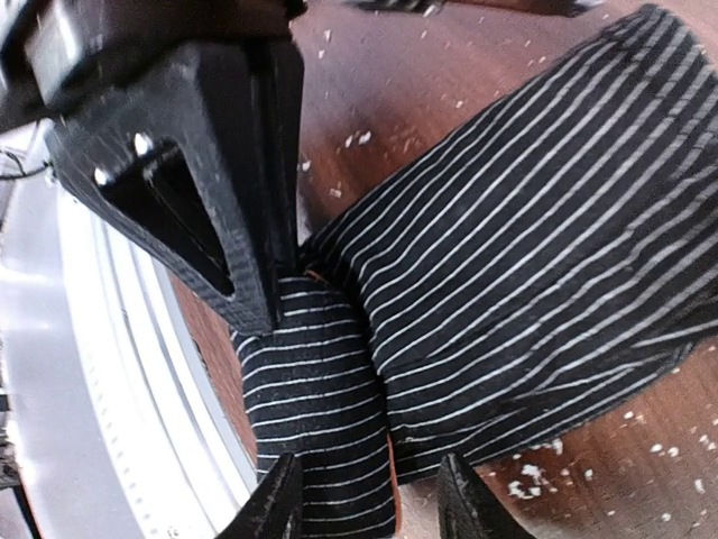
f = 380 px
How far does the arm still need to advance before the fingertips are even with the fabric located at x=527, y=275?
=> 2.6 centimeters.
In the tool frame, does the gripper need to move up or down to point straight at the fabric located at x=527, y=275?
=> Up.
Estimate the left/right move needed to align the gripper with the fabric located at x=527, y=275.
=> 4.3 centimeters right.
